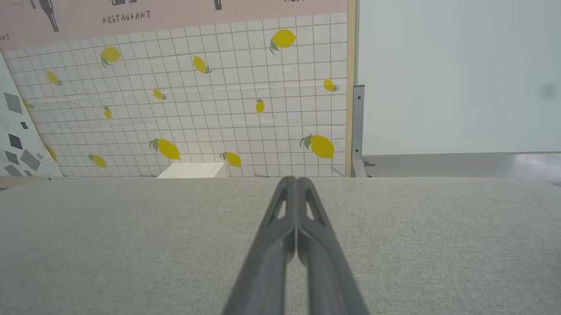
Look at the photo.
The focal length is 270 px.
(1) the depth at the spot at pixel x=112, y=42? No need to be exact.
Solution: Around 85 centimetres.
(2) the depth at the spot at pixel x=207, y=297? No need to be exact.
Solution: Around 25 centimetres.
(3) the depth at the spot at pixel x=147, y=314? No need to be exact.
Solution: Around 24 centimetres.
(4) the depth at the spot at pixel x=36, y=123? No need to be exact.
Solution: Around 104 centimetres.
